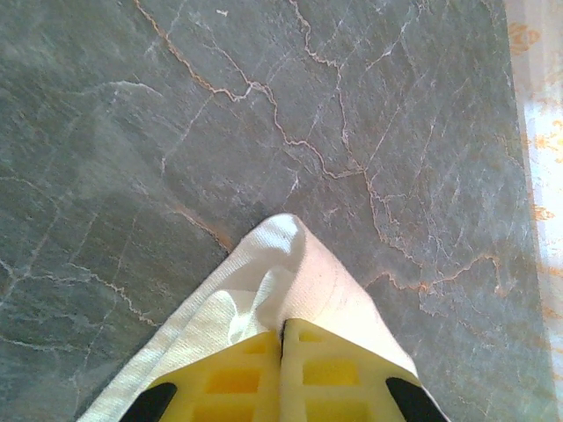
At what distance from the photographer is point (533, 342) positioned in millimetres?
311

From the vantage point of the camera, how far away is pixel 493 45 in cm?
16.9

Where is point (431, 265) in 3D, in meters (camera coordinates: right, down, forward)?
(0.079, 0.027, 0.177)

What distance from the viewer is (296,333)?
84mm

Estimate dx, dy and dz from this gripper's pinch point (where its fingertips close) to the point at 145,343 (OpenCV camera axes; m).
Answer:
(-0.038, 0.002, 0.003)

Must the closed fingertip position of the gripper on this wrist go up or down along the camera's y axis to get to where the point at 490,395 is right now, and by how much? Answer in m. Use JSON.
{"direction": "down", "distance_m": 0.112}

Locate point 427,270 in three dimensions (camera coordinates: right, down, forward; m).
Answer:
(0.077, 0.030, 0.177)

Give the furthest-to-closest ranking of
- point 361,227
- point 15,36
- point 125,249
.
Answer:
point 361,227 > point 125,249 > point 15,36

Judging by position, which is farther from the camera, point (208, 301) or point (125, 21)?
point (208, 301)

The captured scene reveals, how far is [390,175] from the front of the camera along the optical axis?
14.3cm

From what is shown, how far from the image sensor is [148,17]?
0.080 meters

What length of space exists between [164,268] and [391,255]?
0.102 meters

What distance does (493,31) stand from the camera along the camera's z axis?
0.545 feet

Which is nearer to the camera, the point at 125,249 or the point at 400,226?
the point at 125,249

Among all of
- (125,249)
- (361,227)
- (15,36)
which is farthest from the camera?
(361,227)

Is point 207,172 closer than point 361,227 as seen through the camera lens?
Yes

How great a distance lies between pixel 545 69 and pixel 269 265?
202 mm

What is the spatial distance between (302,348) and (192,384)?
25mm

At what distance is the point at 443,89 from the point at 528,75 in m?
0.088

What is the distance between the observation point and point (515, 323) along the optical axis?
27.3cm

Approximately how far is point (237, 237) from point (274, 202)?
0.055 feet

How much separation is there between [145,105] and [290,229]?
0.057 metres

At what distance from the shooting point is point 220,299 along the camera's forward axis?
0.103 meters

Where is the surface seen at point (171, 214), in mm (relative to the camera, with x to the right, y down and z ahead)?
(-28, 1, 93)

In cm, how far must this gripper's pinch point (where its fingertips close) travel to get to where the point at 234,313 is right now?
1.9

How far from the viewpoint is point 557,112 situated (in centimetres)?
20.7

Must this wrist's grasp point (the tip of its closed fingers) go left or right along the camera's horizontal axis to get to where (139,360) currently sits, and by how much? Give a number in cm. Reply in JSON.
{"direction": "left", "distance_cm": 3.9}
